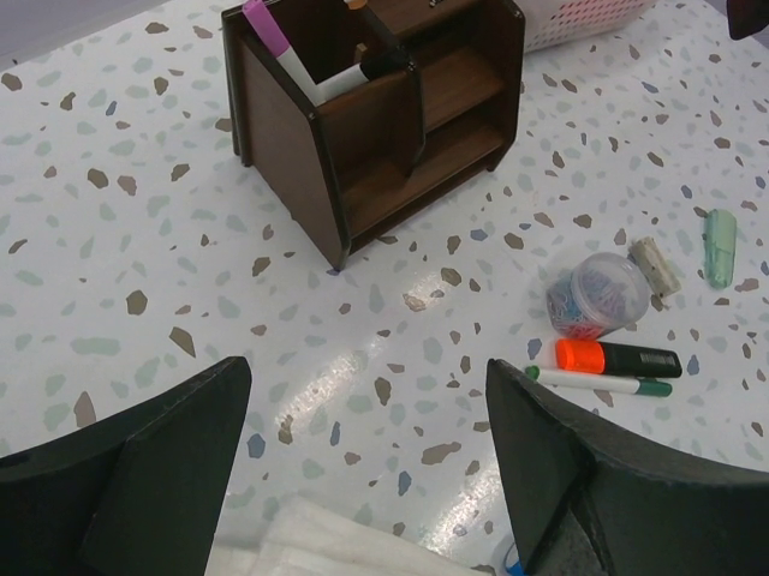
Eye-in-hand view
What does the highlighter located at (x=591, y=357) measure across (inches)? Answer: Measured across, the highlighter located at (x=591, y=357) comes to 0.9 inches.
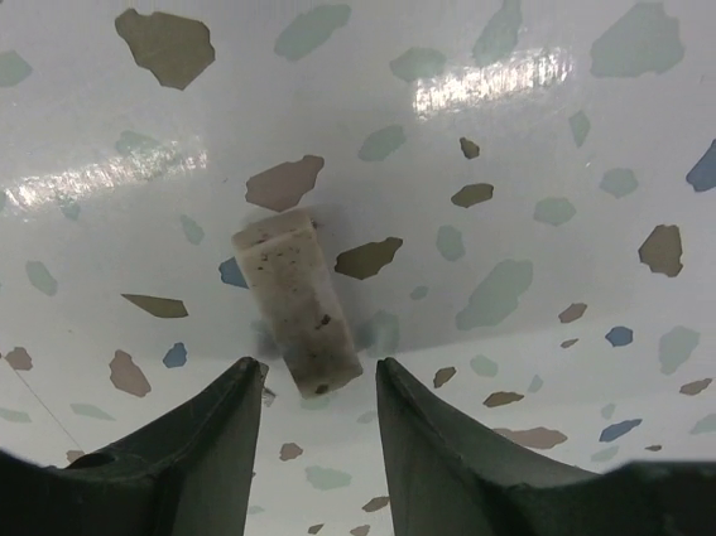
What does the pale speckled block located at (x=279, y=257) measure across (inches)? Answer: Measured across, the pale speckled block located at (x=279, y=257) comes to 0.8 inches.
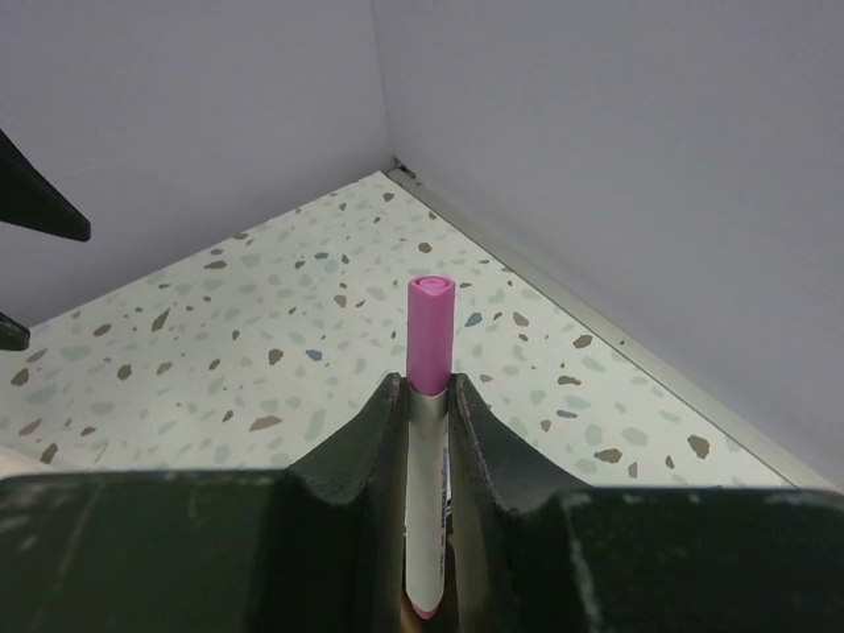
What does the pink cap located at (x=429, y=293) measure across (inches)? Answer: Measured across, the pink cap located at (x=429, y=293) comes to 0.5 inches.
